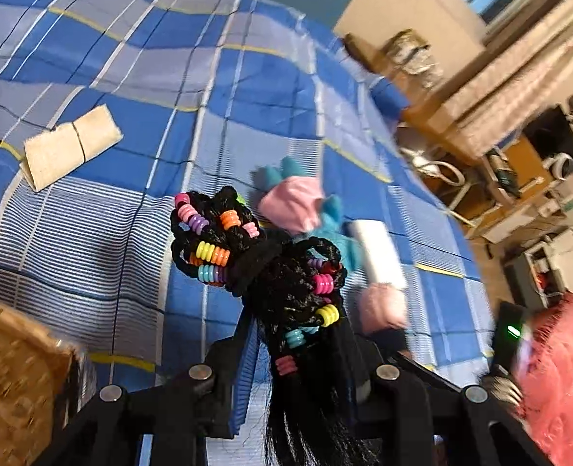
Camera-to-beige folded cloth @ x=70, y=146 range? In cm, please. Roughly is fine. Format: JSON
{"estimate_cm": 22}
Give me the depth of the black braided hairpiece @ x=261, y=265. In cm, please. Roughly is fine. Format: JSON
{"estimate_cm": 11}
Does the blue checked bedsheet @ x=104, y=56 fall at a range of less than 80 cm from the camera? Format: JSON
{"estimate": true}
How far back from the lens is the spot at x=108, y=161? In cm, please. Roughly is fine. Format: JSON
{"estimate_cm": 26}
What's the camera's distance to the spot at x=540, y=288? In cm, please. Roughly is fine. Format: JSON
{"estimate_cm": 173}
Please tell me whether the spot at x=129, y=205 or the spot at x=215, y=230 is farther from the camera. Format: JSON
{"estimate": "spot at x=129, y=205"}
